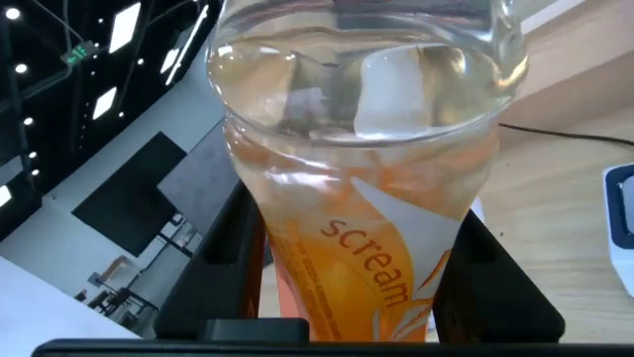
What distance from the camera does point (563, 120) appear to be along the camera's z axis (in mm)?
519

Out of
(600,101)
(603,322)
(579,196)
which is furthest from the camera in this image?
(600,101)

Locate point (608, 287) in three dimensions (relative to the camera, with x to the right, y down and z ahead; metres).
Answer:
(0.295, 0.110, 0.329)

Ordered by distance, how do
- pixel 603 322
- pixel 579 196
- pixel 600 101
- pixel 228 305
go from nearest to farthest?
pixel 228 305, pixel 603 322, pixel 579 196, pixel 600 101

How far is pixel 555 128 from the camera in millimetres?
520

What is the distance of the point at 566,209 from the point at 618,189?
107 millimetres

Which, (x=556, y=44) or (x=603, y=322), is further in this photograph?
(x=556, y=44)

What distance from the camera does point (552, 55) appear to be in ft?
1.79

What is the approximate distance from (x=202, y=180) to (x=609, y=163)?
894 mm

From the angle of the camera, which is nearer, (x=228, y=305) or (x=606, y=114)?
(x=228, y=305)

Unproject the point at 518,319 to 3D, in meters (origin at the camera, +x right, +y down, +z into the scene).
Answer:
(0.041, 0.029, 0.066)

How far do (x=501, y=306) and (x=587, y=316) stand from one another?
0.36m

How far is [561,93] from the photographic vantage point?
1.841 feet

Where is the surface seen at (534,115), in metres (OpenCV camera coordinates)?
(0.386, -0.111, 0.576)

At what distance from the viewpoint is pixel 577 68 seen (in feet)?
1.79

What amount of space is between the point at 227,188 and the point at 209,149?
0.12 metres

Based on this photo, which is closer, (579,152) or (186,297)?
(186,297)

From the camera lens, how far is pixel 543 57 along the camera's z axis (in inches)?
21.77

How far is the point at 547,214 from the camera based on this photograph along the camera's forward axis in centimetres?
43.0

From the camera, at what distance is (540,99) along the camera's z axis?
58.9 centimetres

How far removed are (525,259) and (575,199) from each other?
0.10 m

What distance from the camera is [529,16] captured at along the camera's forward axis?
449mm
